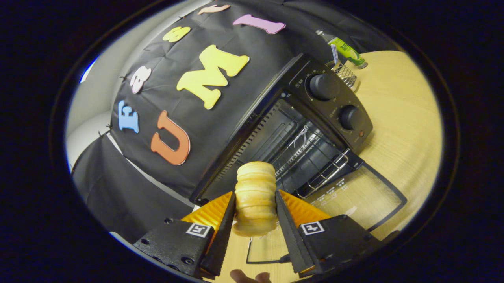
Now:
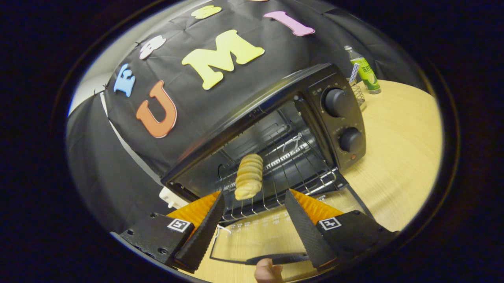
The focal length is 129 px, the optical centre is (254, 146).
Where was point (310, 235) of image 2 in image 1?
on the gripper
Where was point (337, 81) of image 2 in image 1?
[314, 68]
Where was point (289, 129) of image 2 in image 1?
[296, 125]
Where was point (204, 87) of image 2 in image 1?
[207, 107]
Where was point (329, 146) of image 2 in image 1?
[332, 130]
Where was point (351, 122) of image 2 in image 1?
[344, 100]
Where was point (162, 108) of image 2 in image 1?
[173, 136]
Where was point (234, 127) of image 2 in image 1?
[238, 137]
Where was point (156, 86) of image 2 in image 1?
[161, 117]
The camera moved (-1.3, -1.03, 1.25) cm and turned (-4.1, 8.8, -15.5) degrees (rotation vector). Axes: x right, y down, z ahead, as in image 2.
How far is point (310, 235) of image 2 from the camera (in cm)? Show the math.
Same point in image 1: it moves with the camera, so can't triangulate
Depth ≈ 6.2 cm
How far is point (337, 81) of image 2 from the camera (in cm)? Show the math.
Same point in image 1: (314, 68)
Lens distortion: too large to triangulate
Depth ≈ 10.5 cm
